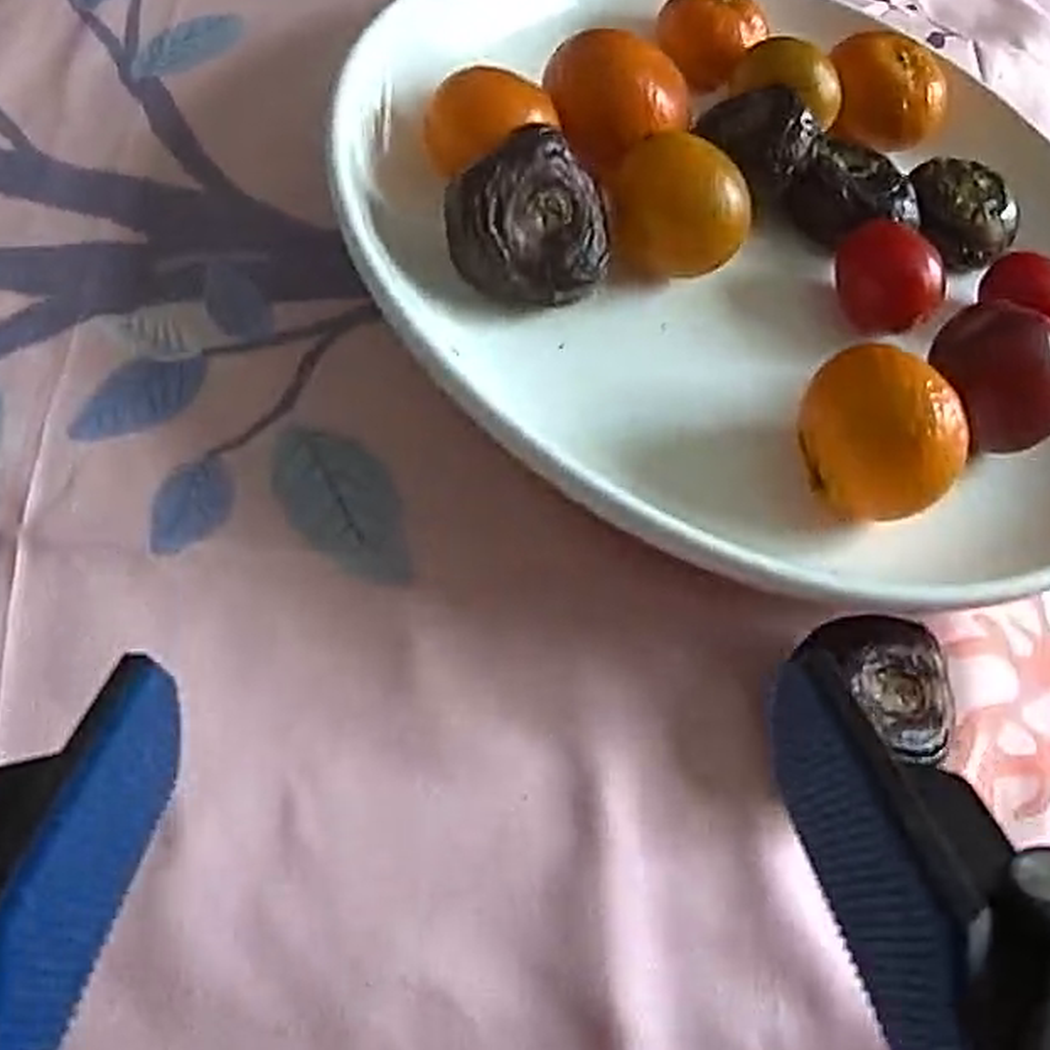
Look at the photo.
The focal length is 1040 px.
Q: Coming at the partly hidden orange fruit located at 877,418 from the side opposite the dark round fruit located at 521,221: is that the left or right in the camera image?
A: right
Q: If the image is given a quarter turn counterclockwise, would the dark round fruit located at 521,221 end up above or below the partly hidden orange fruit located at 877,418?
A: below
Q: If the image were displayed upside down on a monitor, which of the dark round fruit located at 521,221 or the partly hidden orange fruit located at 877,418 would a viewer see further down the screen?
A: the dark round fruit
